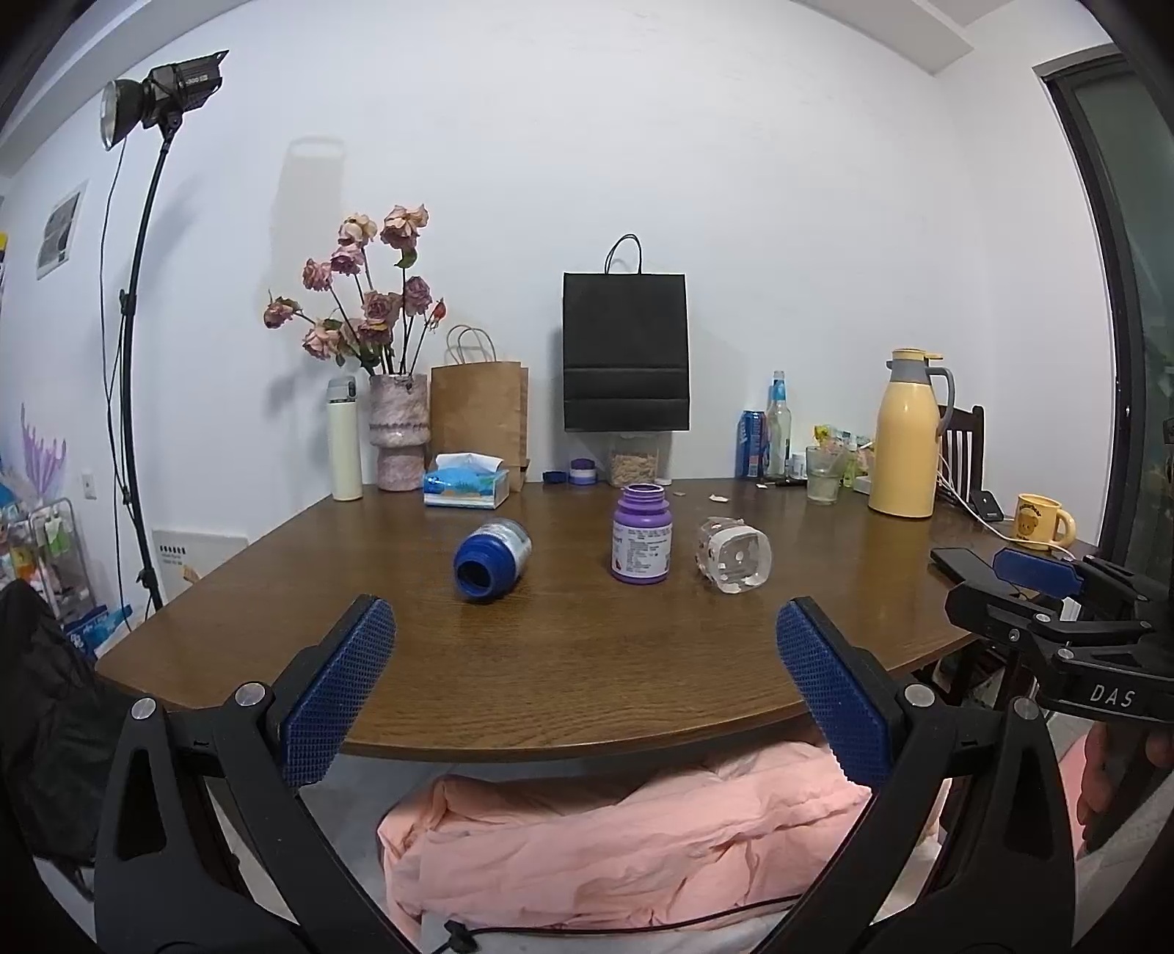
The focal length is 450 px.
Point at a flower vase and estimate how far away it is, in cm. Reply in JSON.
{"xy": [400, 434], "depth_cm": 84.7}
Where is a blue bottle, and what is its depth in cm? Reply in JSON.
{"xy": [491, 561], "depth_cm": 40.4}
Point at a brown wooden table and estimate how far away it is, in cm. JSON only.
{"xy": [587, 682], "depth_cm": 29.7}
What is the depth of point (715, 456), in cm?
106.9
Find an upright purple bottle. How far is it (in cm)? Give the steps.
Location: (640, 534)
Edges: (612, 532), (671, 535)
Apparent size = √((671 − 612)² + (535 − 532)²) = 59 px
Physical size ≈ 6.3 cm
Distance = focal length × physical size ÷ apparent size = 450 × 6.3 ÷ 59 = 48.1 cm
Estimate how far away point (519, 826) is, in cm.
22.6
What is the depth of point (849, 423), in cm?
110.5
